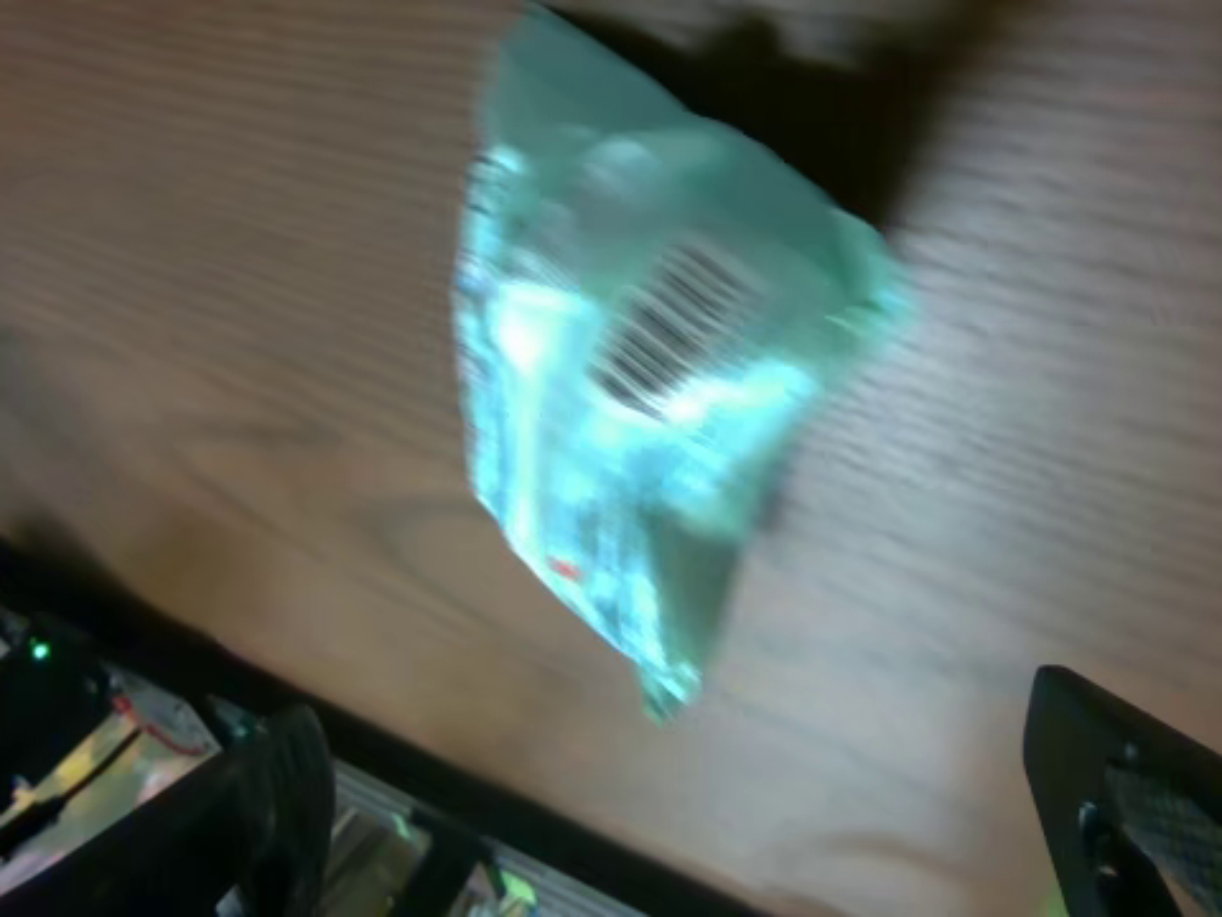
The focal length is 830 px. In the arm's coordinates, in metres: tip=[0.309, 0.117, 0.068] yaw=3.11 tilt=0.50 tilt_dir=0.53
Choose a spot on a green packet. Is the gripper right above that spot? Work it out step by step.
Green packet: pixel (675, 294)
Where the gripper would land: (846, 387)
Error right in the image ≈ -0.018 m
Error up in the image ≈ 0.034 m
Image right, in the arm's axes = (cos(yaw), sin(yaw)) = (cos(3.11), sin(3.11)) = (-1.000, 0.032)
Image up, in the arm's axes = (-sin(yaw), cos(yaw)) = (-0.032, -1.000)
Move = error right × image right + error up × image up = -0.018 × (-1.000, 0.032) + 0.034 × (-0.032, -1.000) = (0.017, -0.035) m
Target = tip + move = (0.309, 0.117) + (0.017, -0.035) = (0.326, 0.082) m
Distance to move = √(0.017² + (-0.035)²) = 0.039 m
Lined up (within 0.02 m)? 0.039 ≥ 0.02, so no
